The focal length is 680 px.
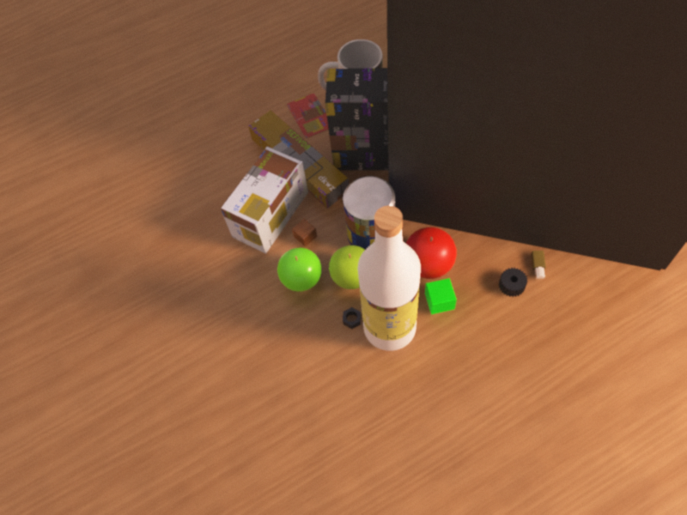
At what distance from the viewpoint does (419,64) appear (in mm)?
771

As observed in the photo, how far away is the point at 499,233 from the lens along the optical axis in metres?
1.035

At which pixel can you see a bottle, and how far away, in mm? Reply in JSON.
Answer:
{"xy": [389, 284], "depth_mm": 799}

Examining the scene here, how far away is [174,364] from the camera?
985mm

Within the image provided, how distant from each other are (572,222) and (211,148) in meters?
0.601

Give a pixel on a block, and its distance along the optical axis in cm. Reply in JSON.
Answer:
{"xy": [304, 233], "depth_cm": 104.5}

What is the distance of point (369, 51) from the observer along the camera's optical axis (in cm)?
113.8

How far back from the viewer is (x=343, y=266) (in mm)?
978

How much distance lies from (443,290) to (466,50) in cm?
36.2

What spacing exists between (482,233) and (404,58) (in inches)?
14.31

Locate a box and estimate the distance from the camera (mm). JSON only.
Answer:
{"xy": [313, 162], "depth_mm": 1092}

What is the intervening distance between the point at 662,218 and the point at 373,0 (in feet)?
2.320

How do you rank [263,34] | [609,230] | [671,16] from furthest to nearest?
[263,34] → [609,230] → [671,16]

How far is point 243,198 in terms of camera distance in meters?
1.010

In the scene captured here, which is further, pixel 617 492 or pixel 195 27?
pixel 195 27

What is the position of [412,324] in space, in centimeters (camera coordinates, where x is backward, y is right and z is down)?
(-92.9, 9.4, 9.2)

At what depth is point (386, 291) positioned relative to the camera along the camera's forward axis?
0.806 m

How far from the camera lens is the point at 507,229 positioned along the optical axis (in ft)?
3.341

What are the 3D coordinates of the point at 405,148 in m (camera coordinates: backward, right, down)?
(-0.914, 0.083, -0.146)

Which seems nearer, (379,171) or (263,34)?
(379,171)
